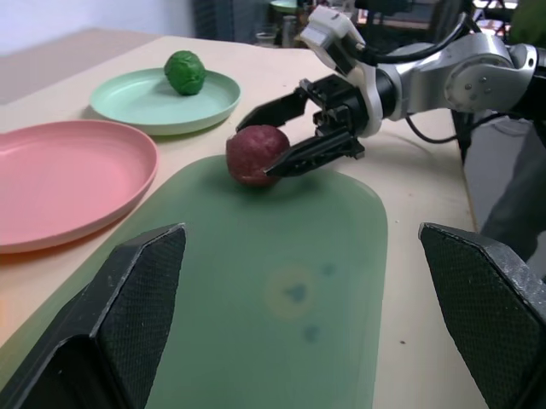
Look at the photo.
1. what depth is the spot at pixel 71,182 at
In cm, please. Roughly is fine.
32 cm
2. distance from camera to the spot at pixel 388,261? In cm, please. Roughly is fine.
26 cm
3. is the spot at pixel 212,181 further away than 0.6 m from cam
no
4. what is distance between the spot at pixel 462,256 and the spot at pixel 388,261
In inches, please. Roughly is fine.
7 in
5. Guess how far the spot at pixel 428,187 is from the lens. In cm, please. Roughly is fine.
34 cm
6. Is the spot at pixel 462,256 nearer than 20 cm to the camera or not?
yes
